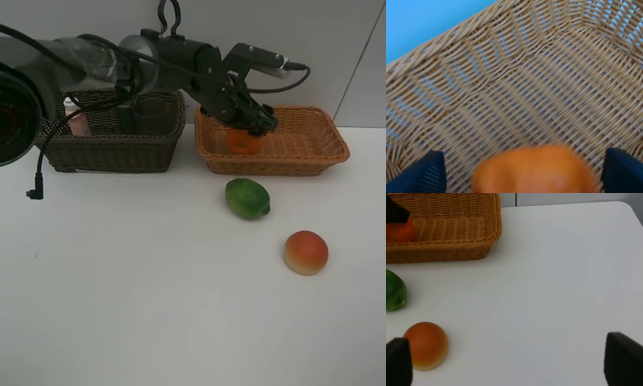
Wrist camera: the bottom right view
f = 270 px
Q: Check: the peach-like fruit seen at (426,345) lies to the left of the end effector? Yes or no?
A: Yes.
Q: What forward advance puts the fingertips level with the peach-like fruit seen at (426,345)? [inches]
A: About 8.4 in.
